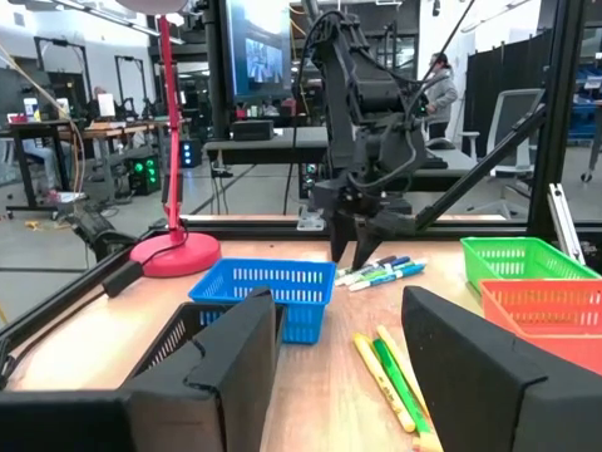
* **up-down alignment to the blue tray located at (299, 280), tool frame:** 18.3cm down
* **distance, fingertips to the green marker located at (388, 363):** 31.6cm
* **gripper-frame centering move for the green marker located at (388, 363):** 7.7cm right; 20.1cm down
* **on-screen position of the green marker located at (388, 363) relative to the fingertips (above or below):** below
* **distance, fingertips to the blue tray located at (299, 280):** 41.5cm
